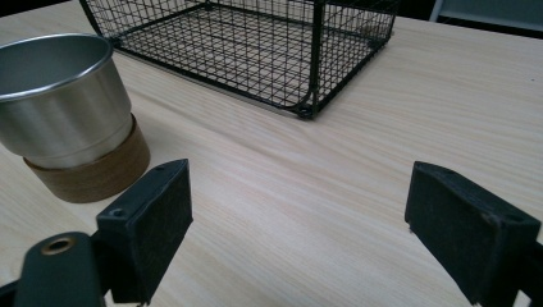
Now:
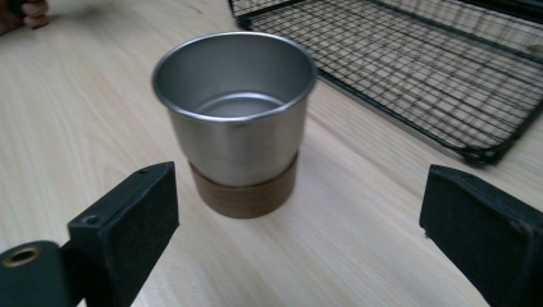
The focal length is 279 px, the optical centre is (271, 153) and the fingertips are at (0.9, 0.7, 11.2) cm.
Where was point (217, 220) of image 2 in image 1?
[68, 209]
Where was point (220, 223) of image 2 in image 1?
[72, 210]
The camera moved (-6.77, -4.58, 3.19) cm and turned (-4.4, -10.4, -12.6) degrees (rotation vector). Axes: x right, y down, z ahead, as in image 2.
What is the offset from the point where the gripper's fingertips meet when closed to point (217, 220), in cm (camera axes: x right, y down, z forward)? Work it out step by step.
Match in image 1: (68, 209)
Lens distortion: small
Without the rotation = (68, 209) rotated by (4.4, 10.4, 12.6) degrees = (134, 147)
Disparity in x = 134 - 217 = -83 px
Pixels from centre = 134 - 271 = -137 px
Depth = (focal length × move right - pixels from centre × move ahead) / disparity = (279 × (-6.77) - (-137) × 3.19) / (-83) = (-1888.83 - (-437.03)) / (-83) = -1451.8 / (-83) = 17.5 cm
Right of the camera = (x - centre x) × depth / focal length = (217 - 271) × 17.5 / 279 = -3.4 cm
Down from the camera = (y - centre y) × depth / focal length = (220 - 153) × 17.5 / 279 = 4.2 cm
From the fingertips = (right, down, depth) - fingertips = (-3.4, 4.2, 17.5) - (0.9, 0.7, 11.2) = (-4.3, 3.5, 6.3) cm
Would the fingertips close on that exact spot? no
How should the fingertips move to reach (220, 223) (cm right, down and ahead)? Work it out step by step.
Match in image 1: (72, 210)
Lens distortion: small
Without the rotation = (72, 210) rotated by (4.4, 10.4, 12.6) degrees = (137, 149)
Disparity in x = 137 - 220 = -83 px
Pixels from centre = 137 - 271 = -134 px
Depth = (focal length × move right - pixels from centre × move ahead) / disparity = (279 × (-6.77) - (-134) × 3.19) / (-83) = (-1888.83 - (-427.46)) / (-83) = -1461.37 / (-83) = 17.6 cm
Right of the camera = (x - centre x) × depth / focal length = (220 - 271) × 17.6 / 279 = -3.2 cm
Down from the camera = (y - centre y) × depth / focal length = (223 - 153) × 17.6 / 279 = 4.4 cm
From the fingertips = (right, down, depth) - fingertips = (-3.2, 4.4, 17.6) - (0.9, 0.7, 11.2) = (-4.1, 3.7, 6.4) cm
Would the fingertips close on that exact spot? no
